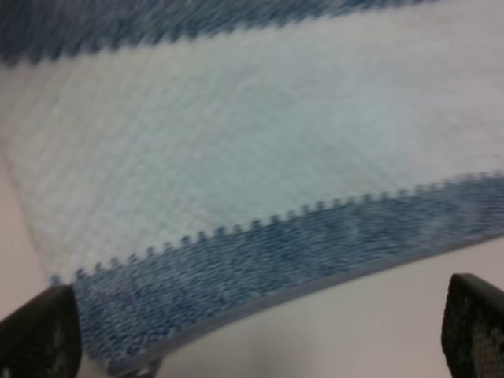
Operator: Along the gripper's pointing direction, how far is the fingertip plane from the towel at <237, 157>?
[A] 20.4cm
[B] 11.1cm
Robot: [B]
